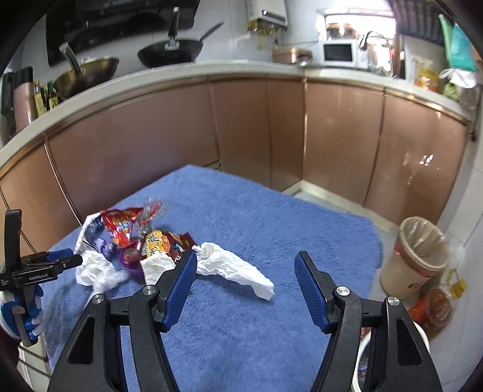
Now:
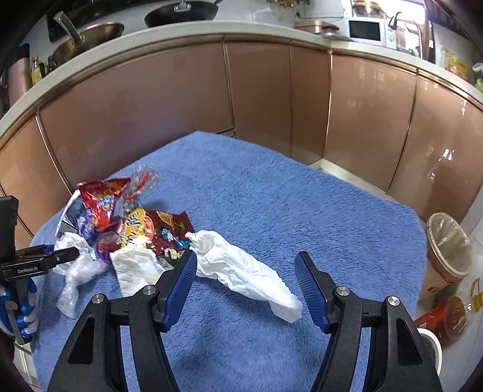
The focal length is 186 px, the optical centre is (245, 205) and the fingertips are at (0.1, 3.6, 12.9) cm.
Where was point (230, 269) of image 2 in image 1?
[225, 264]
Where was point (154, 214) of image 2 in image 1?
[168, 234]
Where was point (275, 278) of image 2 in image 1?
[254, 268]
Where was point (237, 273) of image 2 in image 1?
[230, 266]
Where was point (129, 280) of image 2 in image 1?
[153, 280]
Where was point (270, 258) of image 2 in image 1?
[252, 260]
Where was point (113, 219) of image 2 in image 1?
[132, 239]
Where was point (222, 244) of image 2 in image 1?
[219, 249]
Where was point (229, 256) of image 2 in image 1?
[225, 256]
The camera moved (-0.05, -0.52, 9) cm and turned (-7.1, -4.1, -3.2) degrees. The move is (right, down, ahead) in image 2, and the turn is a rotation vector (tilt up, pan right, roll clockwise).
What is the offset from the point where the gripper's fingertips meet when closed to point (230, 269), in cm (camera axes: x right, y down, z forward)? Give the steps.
In image 1: (225, 264)
Lens distortion: small
Corrected for the turn = (225, 264) rotated by (7.1, 4.1, 3.2) degrees = (236, 238)
Shift in y = 238 - 269 = -31 px
Pixels from centre = 238 - 205 = 33 px
Depth = (focal length * move down - pixels from centre * move ahead) / shift = (186 * (-0.52) - 33 * 9) / (-31) = (-96.72 - 297) / (-31) = -393.72 / (-31) = 12.7 cm
Right of the camera: about -1.1 cm
Down from the camera: about 4.6 cm
From the fingertips = (right, down, depth) - fingertips = (-1.1, 4.6, 12.7) - (0.1, 3.6, 12.9) = (-1.2, 1.0, -0.2) cm
Would closing now pinch that exact spot? yes
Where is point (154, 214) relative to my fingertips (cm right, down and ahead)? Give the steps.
In image 1: (168, 234)
Lens distortion: small
Corrected for the turn = (168, 234) rotated by (7.1, 4.1, 3.2) degrees = (183, 206)
Shift in x = 183 - 154 = 29 px
Pixels from centre = 183 - 245 = -62 px
Depth = (focal length * move right - pixels from centre * move ahead) / shift = (186 * (-0.05) - (-62) * 9) / 29 = (-9.3 - (-558)) / 29 = 548.7 / 29 = 18.9 cm
Right of the camera: about -10.1 cm
Down from the camera: about 1.0 cm
From the fingertips = (right, down, depth) - fingertips = (-10.1, 1.0, 18.9) - (0.1, 3.6, 12.9) = (-10.2, -2.6, 6.0) cm
Would closing now pinch that exact spot? no
